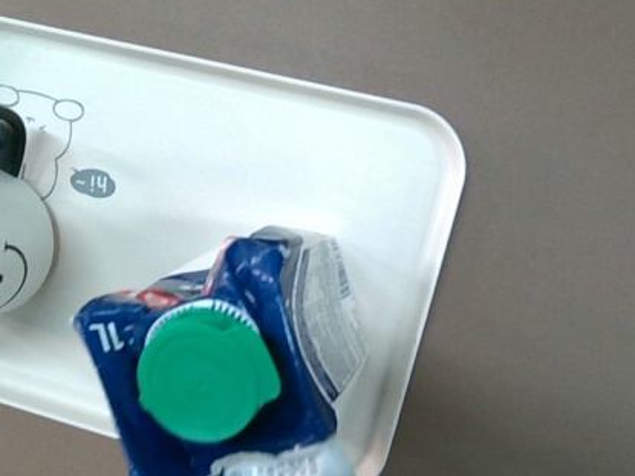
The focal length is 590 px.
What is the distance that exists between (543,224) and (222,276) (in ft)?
0.75

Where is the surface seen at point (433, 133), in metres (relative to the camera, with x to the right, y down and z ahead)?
(0.061, -0.055, 0.327)

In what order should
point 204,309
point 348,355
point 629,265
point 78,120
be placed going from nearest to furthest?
point 204,309 < point 348,355 < point 629,265 < point 78,120

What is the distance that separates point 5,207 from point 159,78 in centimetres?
11.2

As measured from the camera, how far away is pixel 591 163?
12.77 inches

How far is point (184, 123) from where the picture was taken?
339 mm

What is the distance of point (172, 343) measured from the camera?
13.7 centimetres

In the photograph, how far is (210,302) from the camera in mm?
142

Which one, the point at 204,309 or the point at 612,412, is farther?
the point at 612,412

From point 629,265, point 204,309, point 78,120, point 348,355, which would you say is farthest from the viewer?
point 78,120

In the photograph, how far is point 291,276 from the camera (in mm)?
171

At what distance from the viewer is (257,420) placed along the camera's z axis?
0.14 meters

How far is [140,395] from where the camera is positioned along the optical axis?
13.9 cm

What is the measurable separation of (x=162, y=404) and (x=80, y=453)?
254 millimetres

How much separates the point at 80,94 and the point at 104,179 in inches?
2.05

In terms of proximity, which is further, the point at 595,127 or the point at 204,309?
the point at 595,127

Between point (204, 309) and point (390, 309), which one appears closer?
point (204, 309)

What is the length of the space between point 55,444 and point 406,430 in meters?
0.21

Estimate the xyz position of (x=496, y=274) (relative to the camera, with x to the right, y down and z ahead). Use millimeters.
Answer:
(96, 20, 328)

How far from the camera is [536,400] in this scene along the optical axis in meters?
0.33

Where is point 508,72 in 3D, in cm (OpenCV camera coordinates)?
(10.0, -8.7, 32.7)

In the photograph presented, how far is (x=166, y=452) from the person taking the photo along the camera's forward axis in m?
0.14

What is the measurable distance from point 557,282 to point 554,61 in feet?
0.38
